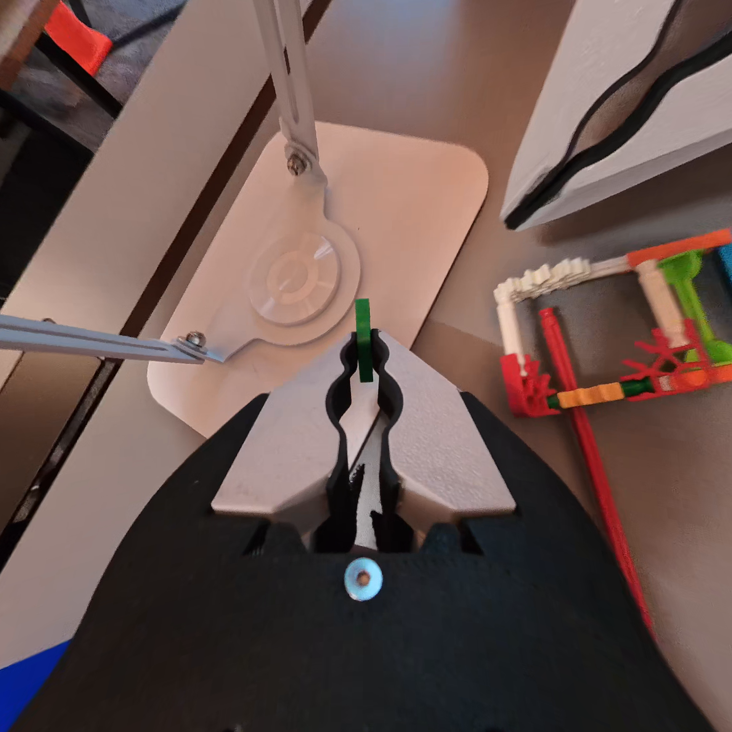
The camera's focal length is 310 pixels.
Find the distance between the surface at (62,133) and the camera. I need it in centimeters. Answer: 84.4cm.
